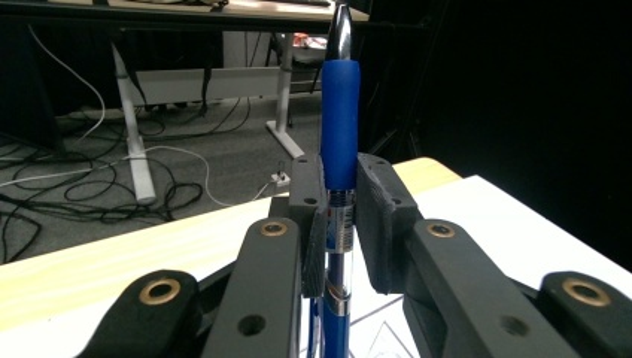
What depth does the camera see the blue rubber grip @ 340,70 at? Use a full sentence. From the viewpoint of this photo, the blue rubber grip @ 340,70 is 0.098 metres away.
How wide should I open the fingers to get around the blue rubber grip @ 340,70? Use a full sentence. A gripper closing on the blue rubber grip @ 340,70 needs an opening of about 0.011 metres.
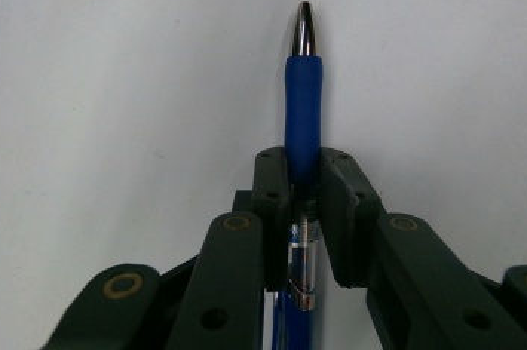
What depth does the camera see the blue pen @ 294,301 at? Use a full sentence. From the viewpoint of this photo, the blue pen @ 294,301 is 0.097 metres away.
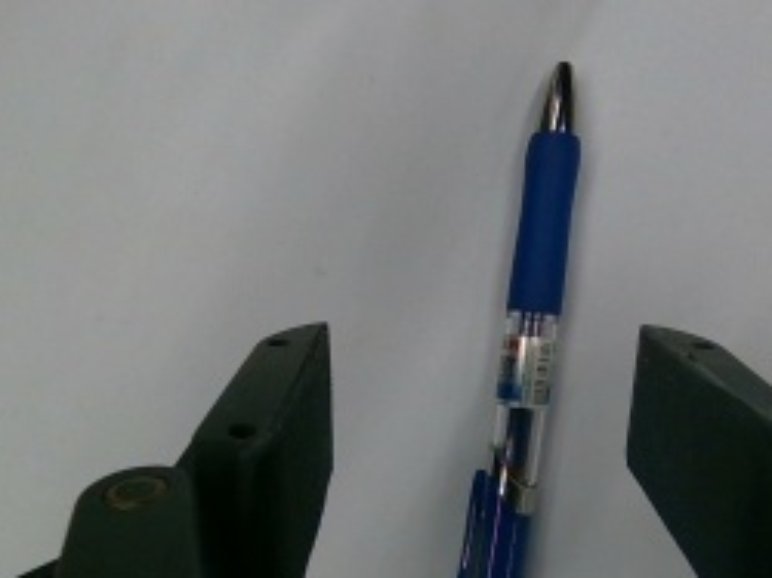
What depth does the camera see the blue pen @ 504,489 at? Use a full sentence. From the viewpoint of this photo, the blue pen @ 504,489 is 0.147 metres away.
